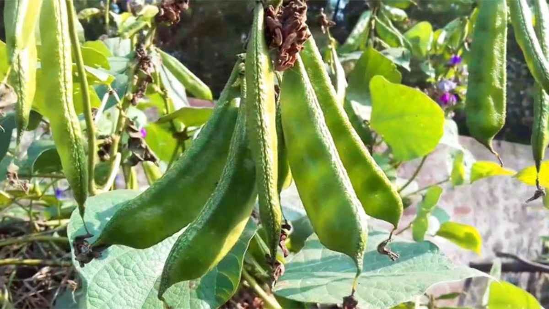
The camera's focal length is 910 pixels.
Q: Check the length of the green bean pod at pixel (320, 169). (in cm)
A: 8.3 cm
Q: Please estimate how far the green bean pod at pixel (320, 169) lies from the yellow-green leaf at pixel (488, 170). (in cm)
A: 29.1 cm
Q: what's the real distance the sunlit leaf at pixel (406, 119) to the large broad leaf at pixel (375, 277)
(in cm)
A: 12.6 cm
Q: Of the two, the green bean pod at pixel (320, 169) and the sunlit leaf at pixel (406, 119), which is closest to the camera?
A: The green bean pod
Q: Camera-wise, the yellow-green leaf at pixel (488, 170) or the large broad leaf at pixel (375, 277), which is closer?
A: The large broad leaf
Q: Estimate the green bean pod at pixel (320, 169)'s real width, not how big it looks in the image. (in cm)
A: 1.9 cm
